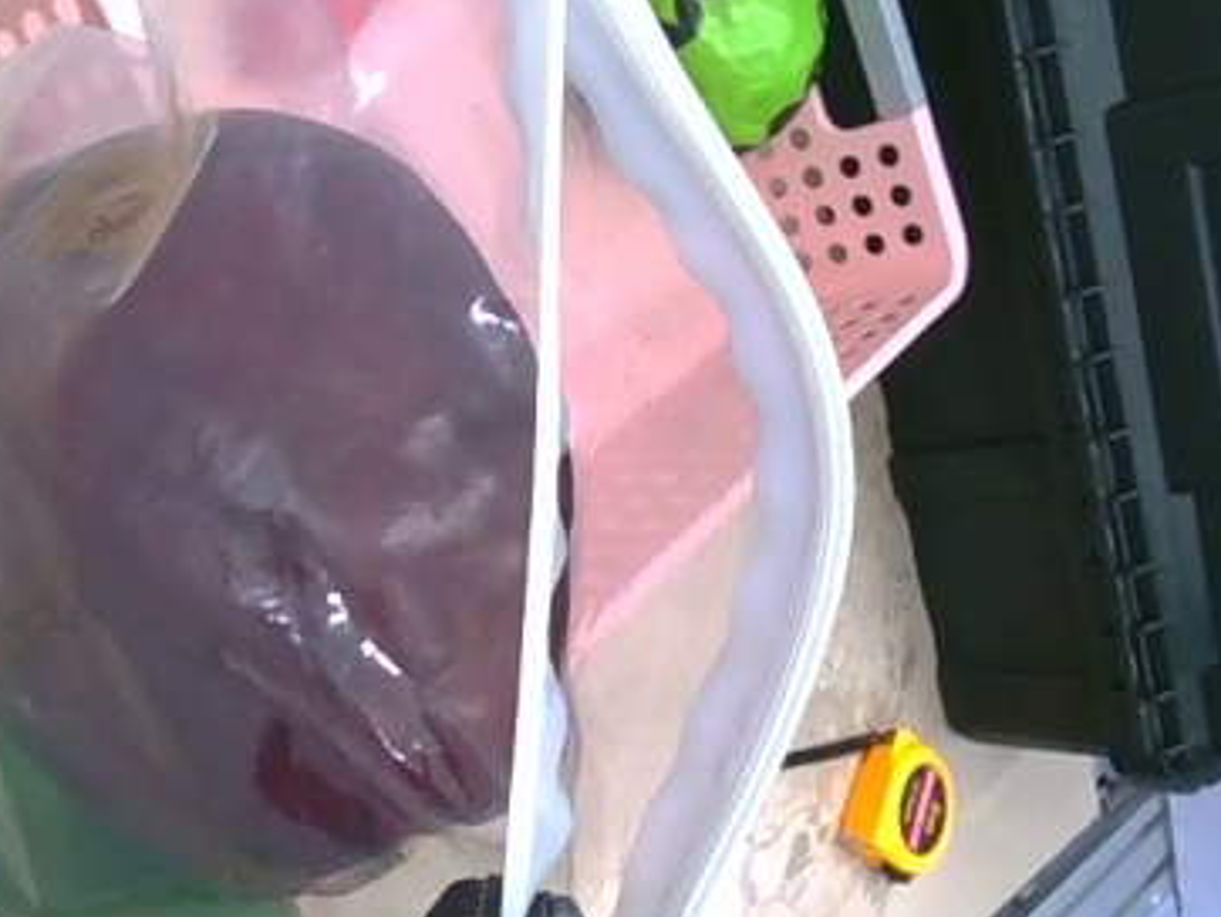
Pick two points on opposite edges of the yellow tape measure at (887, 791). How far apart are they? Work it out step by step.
Real size ≈ 6.9 cm
Opposite edges: (844, 738), (940, 855)
Size in the image = √((940 - 844)² + (855 - 738)²) = 151 px
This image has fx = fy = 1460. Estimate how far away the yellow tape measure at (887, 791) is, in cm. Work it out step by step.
Distance = focal length × real size / size in the image = 1460 × 6.9 / 151 = 66.7 cm
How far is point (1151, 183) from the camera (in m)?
0.52
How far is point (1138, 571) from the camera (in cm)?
57.4
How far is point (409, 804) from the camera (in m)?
0.14
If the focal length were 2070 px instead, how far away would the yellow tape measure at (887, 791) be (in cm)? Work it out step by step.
Distance = focal length × real size / size in the image = 2070 × 6.9 / 151 = 94.6 cm
